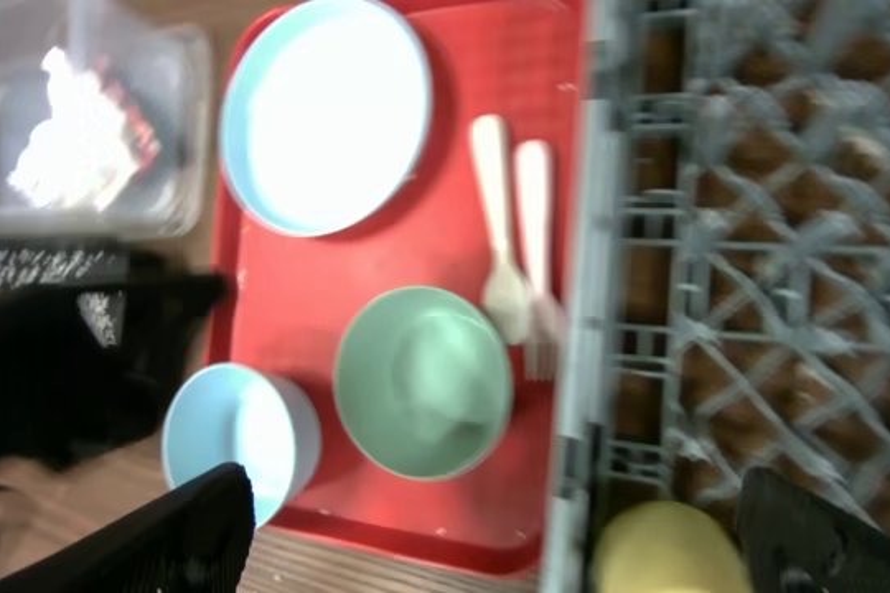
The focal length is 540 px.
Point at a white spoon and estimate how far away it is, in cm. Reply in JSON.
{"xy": [508, 295], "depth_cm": 35.8}
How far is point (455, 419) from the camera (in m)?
0.37
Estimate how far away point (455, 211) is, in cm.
38.2
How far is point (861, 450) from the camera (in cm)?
29.0
